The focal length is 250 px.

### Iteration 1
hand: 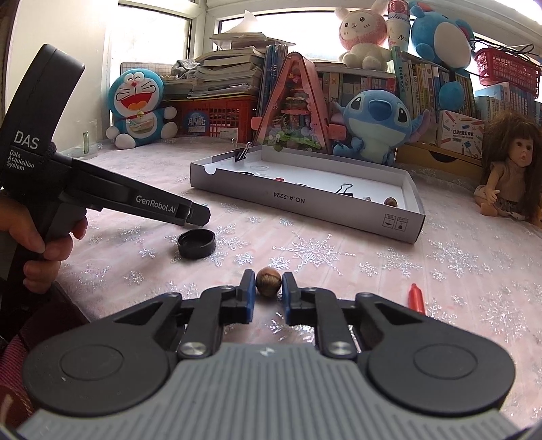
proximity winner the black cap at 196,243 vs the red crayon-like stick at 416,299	the red crayon-like stick
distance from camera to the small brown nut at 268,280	0.147 m

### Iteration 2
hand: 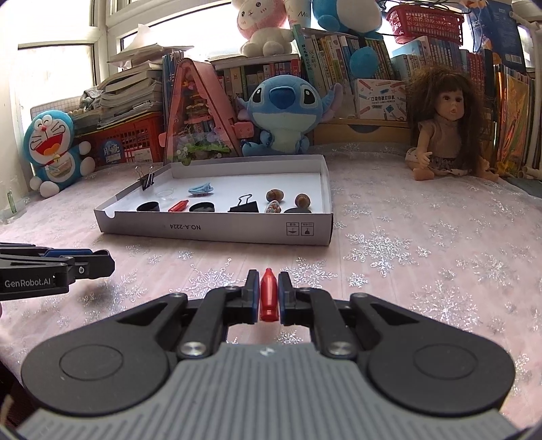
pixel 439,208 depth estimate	0.292 m
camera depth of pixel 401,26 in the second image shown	0.436 m
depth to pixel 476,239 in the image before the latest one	0.256 m
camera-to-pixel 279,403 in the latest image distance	0.039 m
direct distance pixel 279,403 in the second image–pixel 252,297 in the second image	0.058 m
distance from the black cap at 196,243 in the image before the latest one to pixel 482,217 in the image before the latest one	0.469 m
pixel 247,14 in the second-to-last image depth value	0.577 m
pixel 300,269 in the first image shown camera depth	0.198 m
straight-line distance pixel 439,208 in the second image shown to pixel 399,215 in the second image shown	0.073 m
